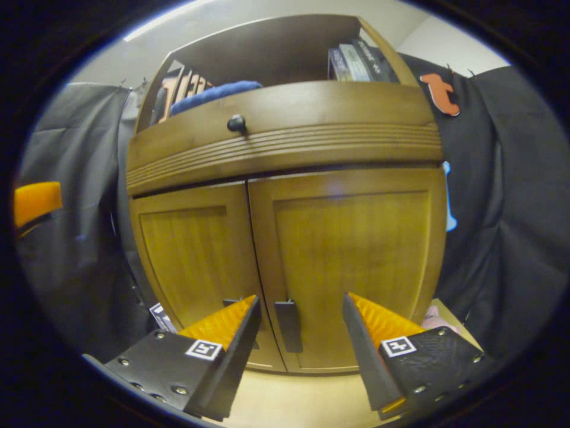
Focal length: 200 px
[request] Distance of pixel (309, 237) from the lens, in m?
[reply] Approx. 0.223 m.
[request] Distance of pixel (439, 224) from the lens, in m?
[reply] Approx. 0.187 m.
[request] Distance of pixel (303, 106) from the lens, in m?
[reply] Approx. 0.201 m.
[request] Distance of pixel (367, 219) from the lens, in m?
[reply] Approx. 0.207 m.
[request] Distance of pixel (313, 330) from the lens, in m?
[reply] Approx. 0.246 m.
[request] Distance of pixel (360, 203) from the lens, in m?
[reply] Approx. 0.205 m.
